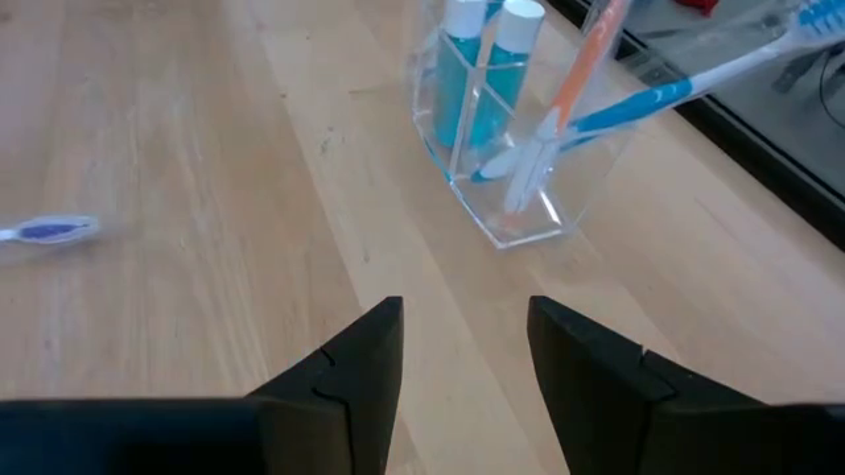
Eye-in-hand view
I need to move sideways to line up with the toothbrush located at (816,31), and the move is 12.7 centimetres to the right.
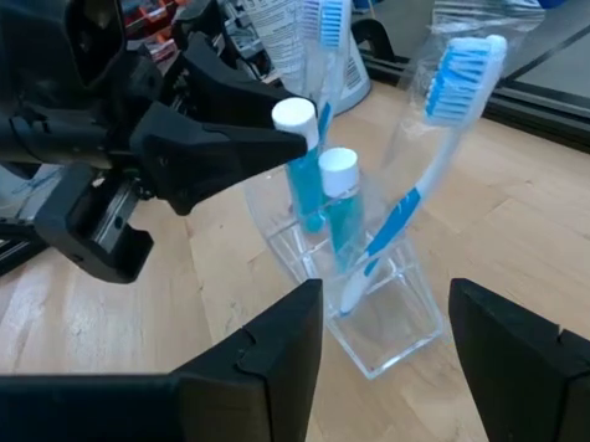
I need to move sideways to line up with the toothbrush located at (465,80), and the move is 2.5 centimetres to the right.
